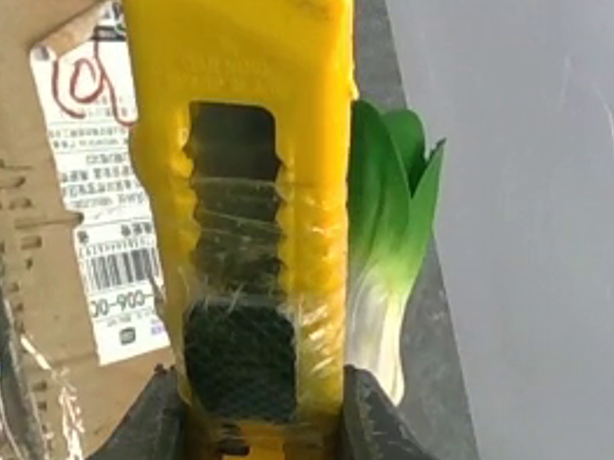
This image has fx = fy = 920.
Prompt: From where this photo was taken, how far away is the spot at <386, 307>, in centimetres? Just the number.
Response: 68.5

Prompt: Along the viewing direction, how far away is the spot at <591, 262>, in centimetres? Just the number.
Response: 82.2

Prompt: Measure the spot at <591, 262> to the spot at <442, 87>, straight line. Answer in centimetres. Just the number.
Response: 21.6

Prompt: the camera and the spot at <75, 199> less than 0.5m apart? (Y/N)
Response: Y

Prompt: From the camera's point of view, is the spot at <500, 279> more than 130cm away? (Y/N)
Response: N

